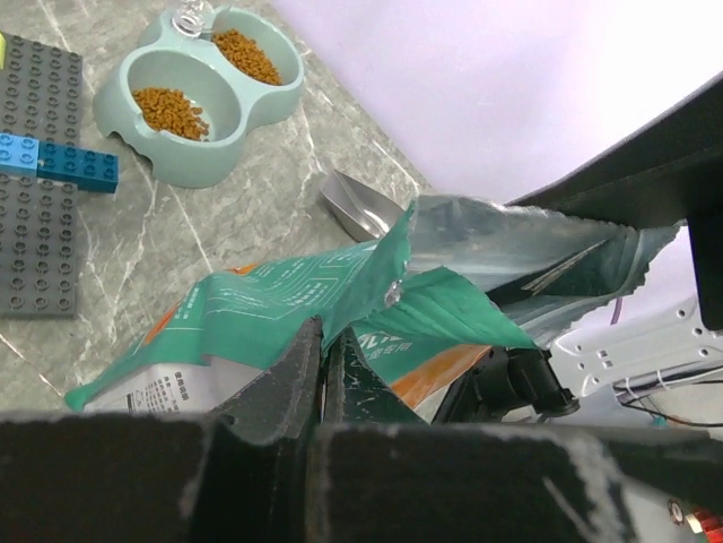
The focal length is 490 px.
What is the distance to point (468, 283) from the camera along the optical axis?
13.0cm

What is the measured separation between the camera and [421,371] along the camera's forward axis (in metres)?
0.18

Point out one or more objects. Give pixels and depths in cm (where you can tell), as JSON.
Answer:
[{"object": "bowl", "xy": [171, 167], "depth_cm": 50.1}, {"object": "teal bag", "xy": [259, 306]}]

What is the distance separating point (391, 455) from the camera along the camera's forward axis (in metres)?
0.03

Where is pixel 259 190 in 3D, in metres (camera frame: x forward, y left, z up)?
(0.584, 0.123, 0.097)

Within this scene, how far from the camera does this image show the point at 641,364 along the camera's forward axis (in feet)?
1.50

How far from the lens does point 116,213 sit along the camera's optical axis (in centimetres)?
46.5

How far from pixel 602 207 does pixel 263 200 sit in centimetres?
48.0

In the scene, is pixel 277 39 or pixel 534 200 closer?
pixel 534 200

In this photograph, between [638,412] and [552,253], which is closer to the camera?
[552,253]

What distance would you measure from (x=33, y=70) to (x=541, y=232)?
0.51m

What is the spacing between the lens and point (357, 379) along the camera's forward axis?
0.10m

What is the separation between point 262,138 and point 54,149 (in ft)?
0.85

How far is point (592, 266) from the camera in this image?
16.1 centimetres

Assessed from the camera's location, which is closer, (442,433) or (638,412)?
(442,433)

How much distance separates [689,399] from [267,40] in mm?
880

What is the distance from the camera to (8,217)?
0.39 meters

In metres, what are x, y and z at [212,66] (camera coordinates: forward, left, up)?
(0.556, 0.171, 0.235)
